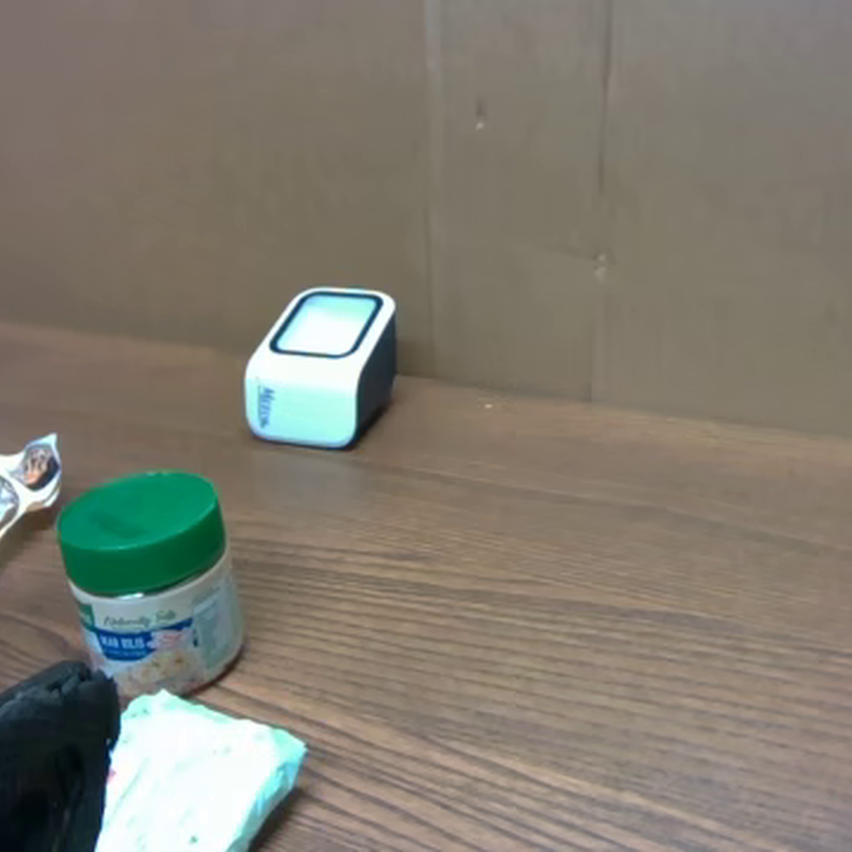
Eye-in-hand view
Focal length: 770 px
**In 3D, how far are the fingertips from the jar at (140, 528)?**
27.2 centimeters.

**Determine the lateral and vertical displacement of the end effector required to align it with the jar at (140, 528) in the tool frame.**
Left 15.5 centimeters, down 10.2 centimeters.

